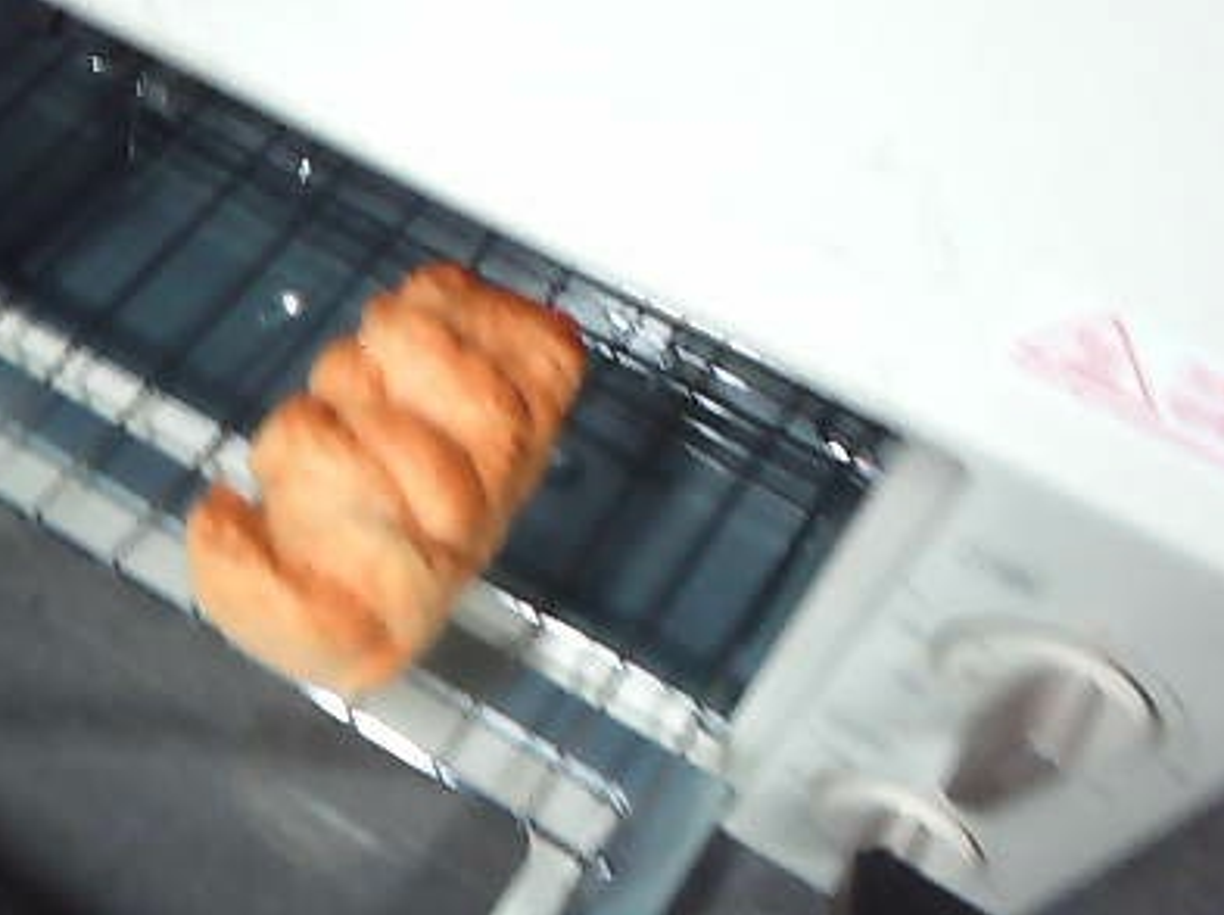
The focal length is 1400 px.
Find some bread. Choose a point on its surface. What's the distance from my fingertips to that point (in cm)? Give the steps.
Where the fingertips would meet: at (447, 902), depth ≈ 12.3 cm
Bread: at (393, 468), depth ≈ 29.5 cm
Ahead = object depth - fingertip depth = 29.5 - 12.3 = 17.2 cm
Right of the fingertips ≈ -1.0 cm
Down from the fingertips ≈ -5.0 cm
Total distance = √(ahead² + right² + down²) = √(17.2² + (-1.0)² + (-5.0)²) = 17.9 cm
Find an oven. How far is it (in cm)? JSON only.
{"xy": [960, 530], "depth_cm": 22.3}
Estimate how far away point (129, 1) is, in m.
0.243
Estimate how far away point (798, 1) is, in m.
0.248
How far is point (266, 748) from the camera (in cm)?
39.5
